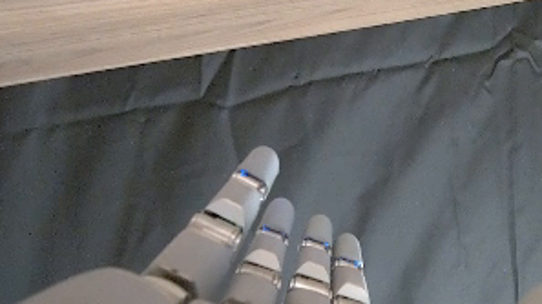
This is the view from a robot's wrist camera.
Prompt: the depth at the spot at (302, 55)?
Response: Roughly 0.55 metres.

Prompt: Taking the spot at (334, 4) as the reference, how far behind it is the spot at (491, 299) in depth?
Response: 0.13 metres.

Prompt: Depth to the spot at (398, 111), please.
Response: I'd say 0.55 metres.

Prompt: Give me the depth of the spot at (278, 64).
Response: Approximately 0.55 metres.

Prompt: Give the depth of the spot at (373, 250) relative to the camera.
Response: 0.56 metres.

